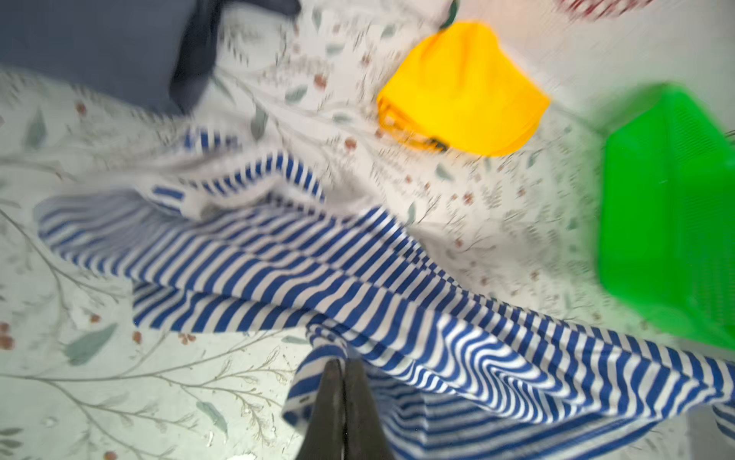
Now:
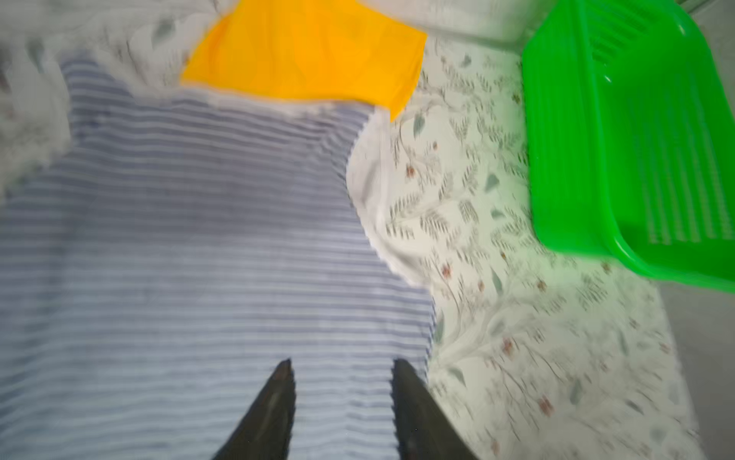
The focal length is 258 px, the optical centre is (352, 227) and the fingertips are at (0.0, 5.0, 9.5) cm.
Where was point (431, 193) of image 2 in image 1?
[532, 214]
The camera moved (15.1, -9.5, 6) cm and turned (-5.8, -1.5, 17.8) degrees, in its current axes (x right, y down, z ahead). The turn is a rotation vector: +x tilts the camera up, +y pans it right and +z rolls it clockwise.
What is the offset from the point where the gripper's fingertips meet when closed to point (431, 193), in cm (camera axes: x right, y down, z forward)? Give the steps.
Match in image 1: (532, 214)
Lens distortion: small
Corrected for the turn = (532, 214) rotated by (5.8, 1.5, -17.8) degrees = (529, 130)
Parallax in x = 529 - 431 = 98 px
Pixels from centre = 529 - 352 = 177 px
Depth = (focal length * move right - pixels from centre * move ahead) / parallax = (258 * 15.1 - 177 * 6) / 98 = (3895.8 - 1062) / 98 = 2833.8 / 98 = 28.9 cm
Right of the camera ~ 8.9 cm
Down from the camera ~ -3.6 cm
Offset = (right, down, depth) - fingertips = (8.9, -3.6, 28.9) - (0.0, 5.0, 9.5) = (8.9, -8.6, 19.4) cm
Between the fingers? no
